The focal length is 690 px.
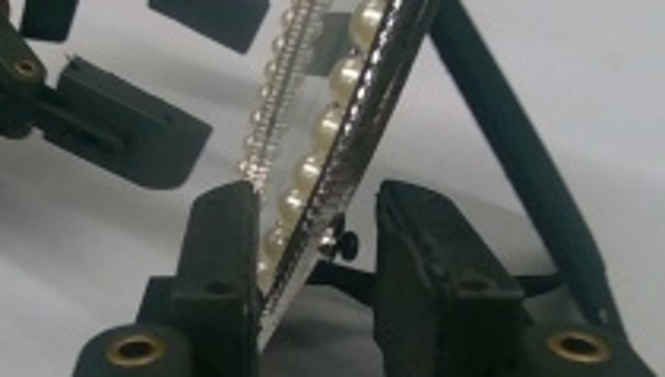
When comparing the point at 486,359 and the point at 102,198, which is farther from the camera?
the point at 102,198

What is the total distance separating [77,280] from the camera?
21.8 cm

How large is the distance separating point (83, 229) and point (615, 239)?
17.7 cm

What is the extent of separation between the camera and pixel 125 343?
0.068 m

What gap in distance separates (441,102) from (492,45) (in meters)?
0.052

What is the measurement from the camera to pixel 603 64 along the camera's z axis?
30.6 centimetres

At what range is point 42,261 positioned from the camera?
224 mm

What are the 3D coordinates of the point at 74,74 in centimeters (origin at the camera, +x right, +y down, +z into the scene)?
(-6.4, -2.8, 16.4)

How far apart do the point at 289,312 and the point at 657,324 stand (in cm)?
10.4

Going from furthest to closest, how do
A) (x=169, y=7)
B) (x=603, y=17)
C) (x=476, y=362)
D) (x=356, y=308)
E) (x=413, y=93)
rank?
1. (x=603, y=17)
2. (x=413, y=93)
3. (x=169, y=7)
4. (x=356, y=308)
5. (x=476, y=362)

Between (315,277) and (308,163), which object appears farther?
(315,277)

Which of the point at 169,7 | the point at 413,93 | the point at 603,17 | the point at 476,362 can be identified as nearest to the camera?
the point at 476,362

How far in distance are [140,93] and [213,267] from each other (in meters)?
0.104

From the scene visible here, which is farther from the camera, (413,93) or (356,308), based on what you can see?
(413,93)

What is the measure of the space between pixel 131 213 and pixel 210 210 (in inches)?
6.22

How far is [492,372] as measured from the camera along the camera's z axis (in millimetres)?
77

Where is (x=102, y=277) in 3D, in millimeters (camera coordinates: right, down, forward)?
(-76, 29, 219)

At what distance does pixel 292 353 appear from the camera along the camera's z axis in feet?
0.646

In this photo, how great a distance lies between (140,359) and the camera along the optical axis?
0.221 ft

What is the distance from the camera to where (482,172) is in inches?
10.03

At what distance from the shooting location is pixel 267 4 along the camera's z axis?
0.797ft

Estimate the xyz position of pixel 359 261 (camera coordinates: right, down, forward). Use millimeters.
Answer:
(8, 23, 222)

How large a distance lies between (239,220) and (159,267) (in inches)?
5.55
